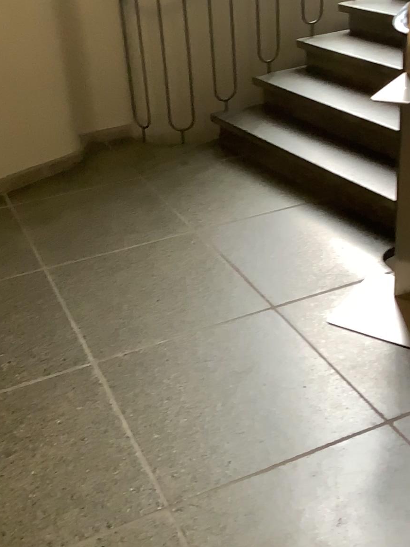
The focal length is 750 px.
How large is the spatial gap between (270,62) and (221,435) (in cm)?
308

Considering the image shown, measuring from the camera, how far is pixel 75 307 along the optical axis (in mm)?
2840

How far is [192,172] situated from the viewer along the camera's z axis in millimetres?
3969

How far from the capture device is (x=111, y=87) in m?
4.31

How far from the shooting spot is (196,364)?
249 centimetres

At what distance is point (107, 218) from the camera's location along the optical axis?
351 centimetres

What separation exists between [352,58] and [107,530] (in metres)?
3.00

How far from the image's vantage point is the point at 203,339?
2610 millimetres

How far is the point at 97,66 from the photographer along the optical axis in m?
4.22

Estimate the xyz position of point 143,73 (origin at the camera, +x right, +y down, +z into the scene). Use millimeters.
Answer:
(-366, -1183, 4371)

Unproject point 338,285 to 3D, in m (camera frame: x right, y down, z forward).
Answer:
(0.51, 0.05, 2.86)

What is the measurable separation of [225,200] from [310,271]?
80cm

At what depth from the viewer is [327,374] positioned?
240 centimetres

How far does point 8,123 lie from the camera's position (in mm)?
3774

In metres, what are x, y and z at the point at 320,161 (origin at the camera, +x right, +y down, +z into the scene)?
(0.54, -0.52, 3.49)

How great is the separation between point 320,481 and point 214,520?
30 cm
